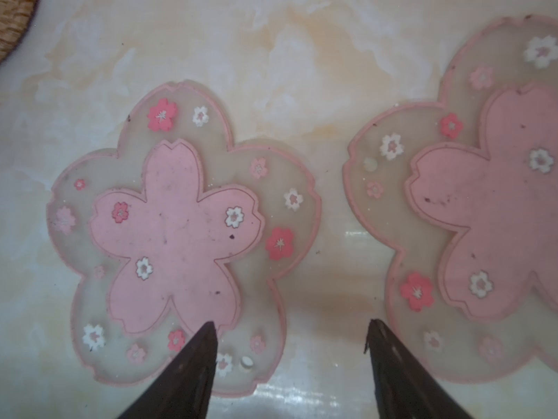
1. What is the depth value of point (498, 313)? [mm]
Roughly 101 mm.
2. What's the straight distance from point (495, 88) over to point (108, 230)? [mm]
Roughly 210 mm.
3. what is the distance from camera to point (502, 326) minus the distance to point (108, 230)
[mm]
Roughly -38 mm.
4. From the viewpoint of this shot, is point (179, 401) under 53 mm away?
No.
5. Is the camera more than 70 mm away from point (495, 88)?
Yes.
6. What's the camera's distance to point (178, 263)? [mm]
Roughly 130 mm.
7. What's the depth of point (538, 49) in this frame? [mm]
Roughly 97 mm.
